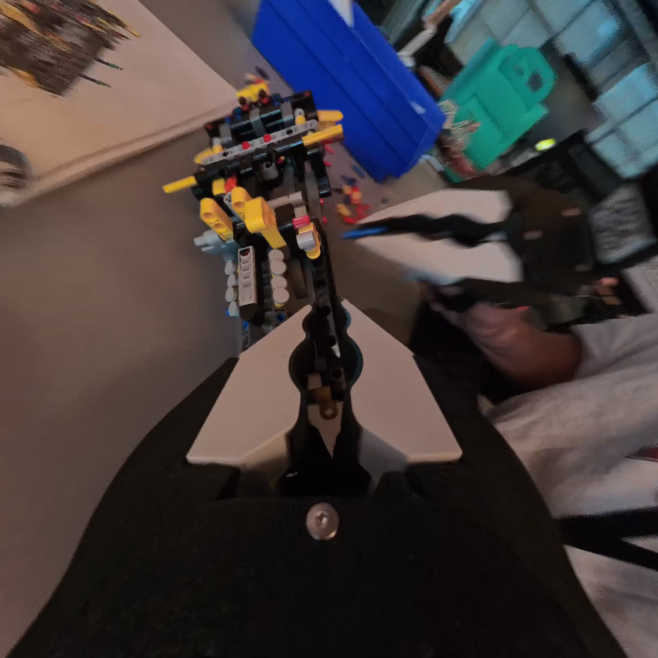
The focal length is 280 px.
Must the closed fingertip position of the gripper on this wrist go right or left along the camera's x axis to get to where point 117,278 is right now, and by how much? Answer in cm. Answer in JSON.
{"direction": "left", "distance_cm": 11.8}

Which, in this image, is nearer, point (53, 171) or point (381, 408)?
point (381, 408)

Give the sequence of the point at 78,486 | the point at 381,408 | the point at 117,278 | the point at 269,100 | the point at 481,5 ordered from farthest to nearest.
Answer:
the point at 481,5, the point at 269,100, the point at 117,278, the point at 78,486, the point at 381,408

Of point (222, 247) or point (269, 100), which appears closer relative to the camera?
point (222, 247)

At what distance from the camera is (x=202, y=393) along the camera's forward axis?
0.081 meters

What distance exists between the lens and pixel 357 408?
0.076m

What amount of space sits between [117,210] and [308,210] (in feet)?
0.389

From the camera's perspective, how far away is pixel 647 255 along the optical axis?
159 mm

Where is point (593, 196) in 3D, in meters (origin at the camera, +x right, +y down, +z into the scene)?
(0.929, -0.464, 0.970)

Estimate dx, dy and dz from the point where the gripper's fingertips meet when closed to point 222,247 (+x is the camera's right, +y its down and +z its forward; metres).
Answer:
(-0.062, -0.032, 0.006)

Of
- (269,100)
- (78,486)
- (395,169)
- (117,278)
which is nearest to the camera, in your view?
(78,486)

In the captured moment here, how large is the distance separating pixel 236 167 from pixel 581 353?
0.426 meters

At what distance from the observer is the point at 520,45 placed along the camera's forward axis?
4.794m

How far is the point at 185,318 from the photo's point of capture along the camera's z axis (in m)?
0.166

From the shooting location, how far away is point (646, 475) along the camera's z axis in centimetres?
18.4

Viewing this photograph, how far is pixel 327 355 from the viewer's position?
13.1 cm

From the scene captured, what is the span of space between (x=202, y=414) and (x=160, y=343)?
3.88 inches

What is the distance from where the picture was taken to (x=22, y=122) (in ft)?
0.512

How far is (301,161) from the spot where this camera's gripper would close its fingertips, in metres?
0.091

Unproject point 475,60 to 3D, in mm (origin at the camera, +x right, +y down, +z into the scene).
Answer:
(560, -1026, 1054)

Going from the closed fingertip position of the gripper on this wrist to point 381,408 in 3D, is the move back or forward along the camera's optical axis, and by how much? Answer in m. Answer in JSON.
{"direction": "back", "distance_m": 0.076}

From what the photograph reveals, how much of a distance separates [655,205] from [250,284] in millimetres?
212

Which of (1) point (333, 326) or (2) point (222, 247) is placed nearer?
(1) point (333, 326)

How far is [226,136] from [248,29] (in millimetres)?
382

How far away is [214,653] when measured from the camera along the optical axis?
37 millimetres

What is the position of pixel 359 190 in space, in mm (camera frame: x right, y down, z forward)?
(43, -197, 391)

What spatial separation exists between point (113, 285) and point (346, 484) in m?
0.178
